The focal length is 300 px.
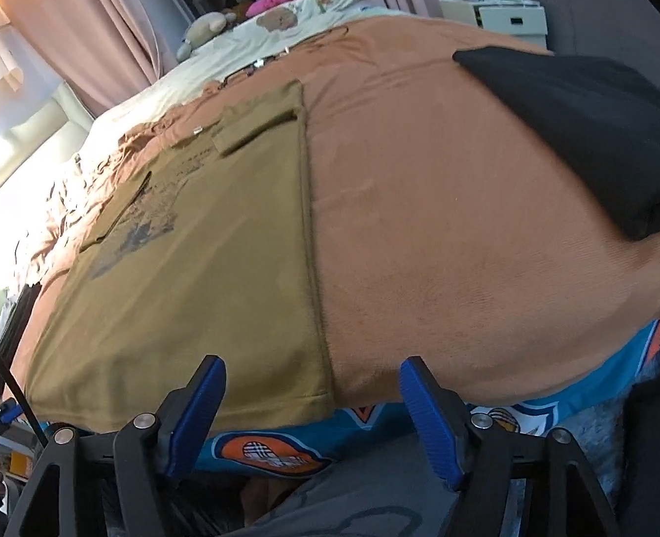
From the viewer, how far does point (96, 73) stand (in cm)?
114.5

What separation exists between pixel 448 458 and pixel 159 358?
20.9 cm

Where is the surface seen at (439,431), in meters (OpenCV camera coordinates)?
(0.031, 0.044, 0.074)

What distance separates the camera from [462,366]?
0.133 meters

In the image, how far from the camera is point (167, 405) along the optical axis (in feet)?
0.241

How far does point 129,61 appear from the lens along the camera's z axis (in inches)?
45.47

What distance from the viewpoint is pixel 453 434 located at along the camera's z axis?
2.68 inches

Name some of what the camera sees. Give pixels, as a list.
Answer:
- blue cartoon sheet [267,448]
- folded black garment [603,147]

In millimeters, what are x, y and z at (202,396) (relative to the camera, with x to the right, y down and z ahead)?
(-37, 38, 81)

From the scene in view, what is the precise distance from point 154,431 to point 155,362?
0.165m

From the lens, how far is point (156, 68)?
1229 mm

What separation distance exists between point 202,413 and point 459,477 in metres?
0.072

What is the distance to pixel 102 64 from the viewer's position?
1.113 m

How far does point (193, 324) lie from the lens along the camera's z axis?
8.12 inches

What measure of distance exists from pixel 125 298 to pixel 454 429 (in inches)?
12.24
